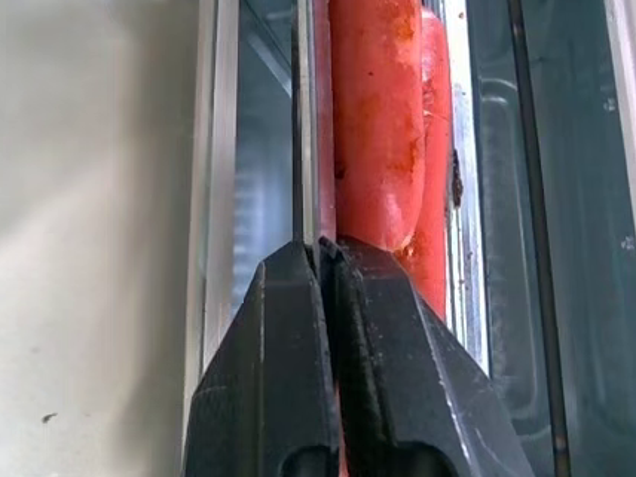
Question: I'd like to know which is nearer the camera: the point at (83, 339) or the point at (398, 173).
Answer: In this photo, of the point at (83, 339) and the point at (398, 173), the one closer to the camera is the point at (398, 173).

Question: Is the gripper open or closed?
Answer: Closed, or very nearly so.

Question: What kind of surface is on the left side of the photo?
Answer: It is a plain, pale off-white surface beside a metal container.

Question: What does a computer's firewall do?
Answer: It filters network traffic to help block unwanted connections.

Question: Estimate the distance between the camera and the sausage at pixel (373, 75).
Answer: The estimated depth of the sausage at pixel (373, 75) from the camera is 10.0 cm.

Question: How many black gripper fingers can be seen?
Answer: Two black gripper fingers can be seen.

